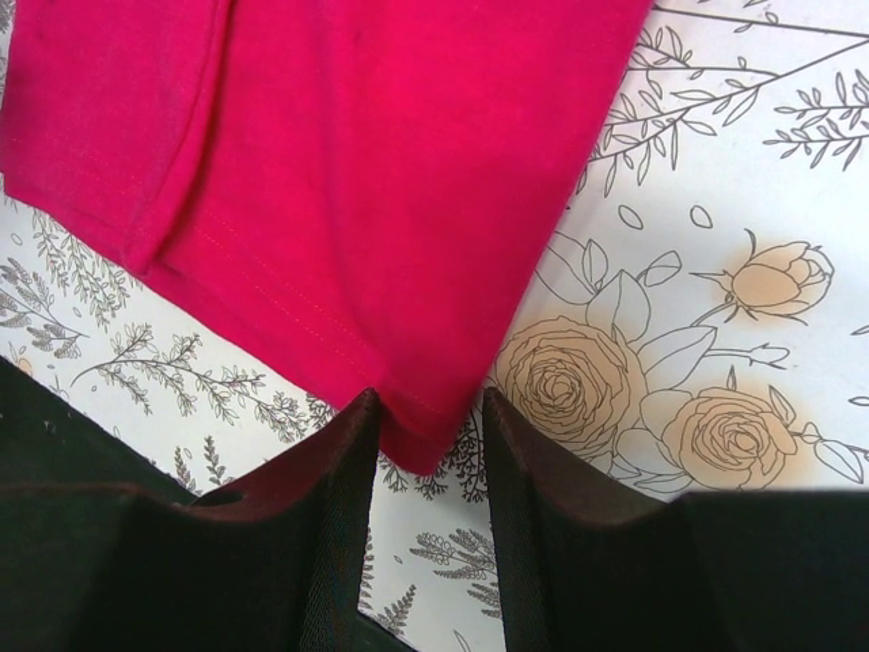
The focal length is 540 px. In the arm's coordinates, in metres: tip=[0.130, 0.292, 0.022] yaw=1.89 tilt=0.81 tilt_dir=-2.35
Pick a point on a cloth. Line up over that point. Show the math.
Cloth: pixel (409, 143)
Going straight down, the gripper lands at: (435, 397)
Error right in the image ≈ -0.007 m
Error up in the image ≈ 0.070 m
Image right, in the arm's axes = (cos(yaw), sin(yaw)) = (cos(1.89), sin(1.89)) = (-0.314, 0.949)
Image up, in the arm's axes = (-sin(yaw), cos(yaw)) = (-0.949, -0.314)
Move = error right * image right + error up * image up = -0.007 * (-0.314, 0.949) + 0.070 * (-0.949, -0.314) = (-0.064, -0.029) m
Goal = tip + move = (0.130, 0.292) + (-0.064, -0.029) = (0.066, 0.263) m
Distance to move = sqrt((-0.064)^2 + (-0.029)^2) = 0.070 m
Lined up before moving (within 0.02 m)? 0.070 >= 0.02, so no
